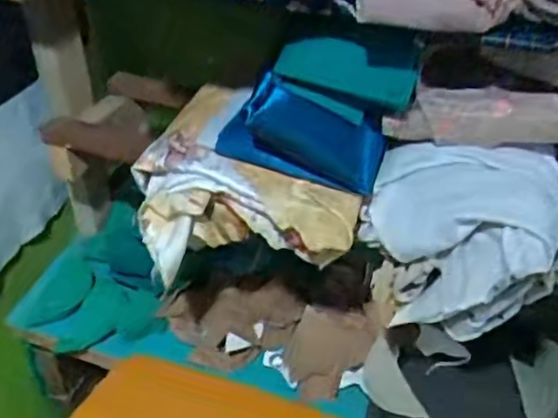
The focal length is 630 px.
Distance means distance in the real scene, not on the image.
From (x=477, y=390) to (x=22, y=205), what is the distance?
722 millimetres

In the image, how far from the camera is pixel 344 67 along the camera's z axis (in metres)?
0.634

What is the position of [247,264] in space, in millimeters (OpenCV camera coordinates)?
(-49, 85, 973)

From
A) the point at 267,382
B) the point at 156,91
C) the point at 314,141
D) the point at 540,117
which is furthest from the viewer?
the point at 156,91

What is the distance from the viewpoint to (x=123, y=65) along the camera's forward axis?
35.21 inches

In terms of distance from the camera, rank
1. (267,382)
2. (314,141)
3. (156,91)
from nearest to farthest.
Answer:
(314,141), (267,382), (156,91)

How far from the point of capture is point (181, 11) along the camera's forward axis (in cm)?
64.1

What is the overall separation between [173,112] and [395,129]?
42.2cm

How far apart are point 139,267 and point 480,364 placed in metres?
0.504

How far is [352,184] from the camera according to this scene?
671 millimetres

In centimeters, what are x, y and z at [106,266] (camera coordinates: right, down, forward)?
(-26.4, 8.9, 96.5)

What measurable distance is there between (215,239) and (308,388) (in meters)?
0.248

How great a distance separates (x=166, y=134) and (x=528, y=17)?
0.379m

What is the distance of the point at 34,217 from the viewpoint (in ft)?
3.341

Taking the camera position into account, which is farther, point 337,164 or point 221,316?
point 221,316

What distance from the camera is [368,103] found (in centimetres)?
61.7

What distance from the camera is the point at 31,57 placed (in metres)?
0.839

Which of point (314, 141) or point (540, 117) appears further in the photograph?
point (314, 141)

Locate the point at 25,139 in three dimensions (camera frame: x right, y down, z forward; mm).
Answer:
(-372, -102, 923)

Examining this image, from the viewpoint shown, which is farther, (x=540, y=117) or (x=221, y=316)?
(x=221, y=316)

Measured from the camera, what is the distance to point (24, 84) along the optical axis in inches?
33.98

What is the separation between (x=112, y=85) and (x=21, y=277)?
1.158ft

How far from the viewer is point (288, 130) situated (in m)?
0.647
